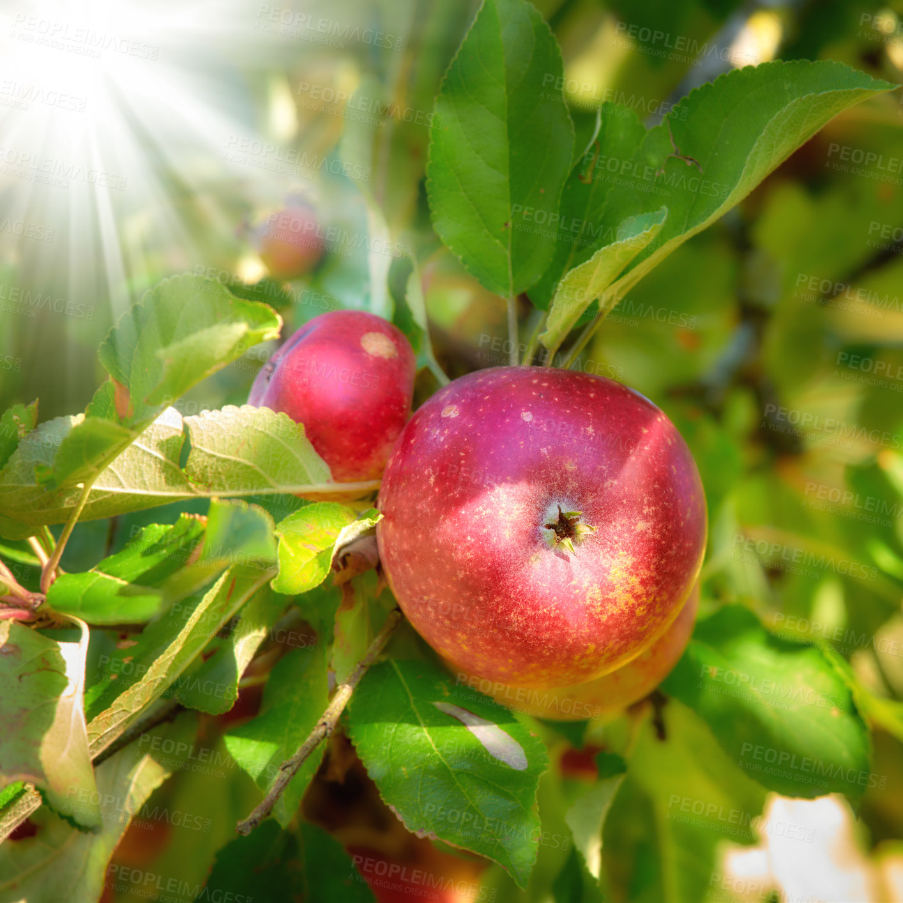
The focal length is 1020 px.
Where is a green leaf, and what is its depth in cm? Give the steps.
Pixel: (727, 146)
Edges: (602, 306), (838, 62)
Span in pixels = sqrt((838 - 602)^2 + (306 - 62)^2) = 339 px
Real span: about 7.8 cm
Distance from the camera = focal length * real span / span in pixels = 1020 * 7.8 / 339 = 23.5 cm
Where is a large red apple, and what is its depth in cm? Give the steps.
Pixel: (539, 523)
Edges: (379, 494), (702, 553)
Span in pixels = sqrt((702 - 379)^2 + (553 - 494)^2) = 328 px
Real span: about 7.1 cm
Distance from the camera = focal length * real span / span in pixels = 1020 * 7.1 / 328 = 22.1 cm
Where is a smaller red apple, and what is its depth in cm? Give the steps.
Pixel: (343, 388)
Edges: (318, 316), (375, 479)
Span in pixels = sqrt((375 - 318)^2 + (479 - 316)^2) = 173 px
Real span: about 4.4 cm
Distance from the camera = focal length * real span / span in pixels = 1020 * 4.4 / 173 = 25.9 cm
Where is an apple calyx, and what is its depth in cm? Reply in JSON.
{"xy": [567, 530], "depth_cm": 21.5}
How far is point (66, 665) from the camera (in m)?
0.228
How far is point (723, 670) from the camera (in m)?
0.300
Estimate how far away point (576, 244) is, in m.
0.260
